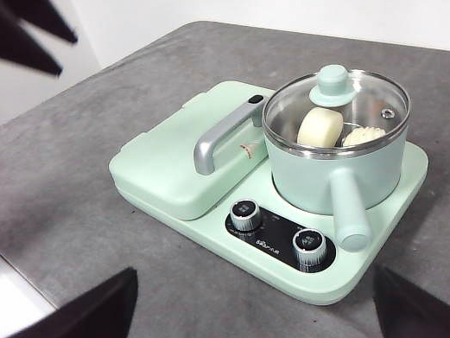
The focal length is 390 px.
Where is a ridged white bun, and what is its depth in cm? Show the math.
Position in the image: (364, 136)
Edges: (343, 140), (382, 129)
Size in the image = √((382 − 343)² + (140 − 129)²) = 41 px
Real size ≈ 4.3 cm
Depth = focal length × real size ÷ size in the image = 390 × 4.3 ÷ 41 = 40.9 cm
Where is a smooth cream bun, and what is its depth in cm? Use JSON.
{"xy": [319, 128], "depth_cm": 44.2}
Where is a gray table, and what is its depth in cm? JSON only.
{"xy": [102, 179], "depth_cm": 64.3}
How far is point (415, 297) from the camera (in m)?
0.10
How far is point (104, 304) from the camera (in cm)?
9.9
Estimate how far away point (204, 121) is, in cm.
55.1
